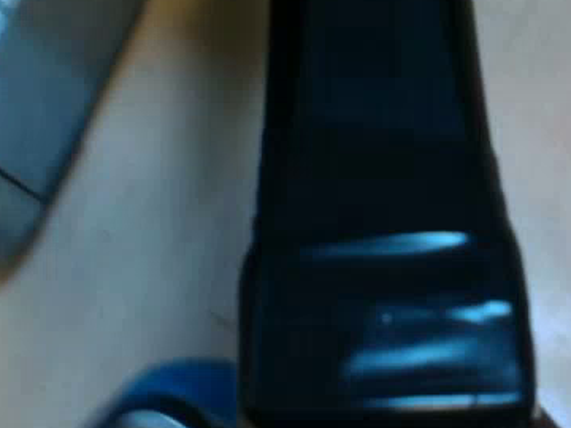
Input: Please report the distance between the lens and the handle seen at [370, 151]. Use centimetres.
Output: 9.1
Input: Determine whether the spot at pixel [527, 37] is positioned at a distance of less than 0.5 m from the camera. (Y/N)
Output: Y
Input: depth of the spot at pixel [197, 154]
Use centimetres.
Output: 24.3
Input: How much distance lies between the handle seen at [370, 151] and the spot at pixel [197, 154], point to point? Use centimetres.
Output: 15.6
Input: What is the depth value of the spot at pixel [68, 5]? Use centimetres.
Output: 21.5
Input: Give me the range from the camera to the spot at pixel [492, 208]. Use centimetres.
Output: 8.7
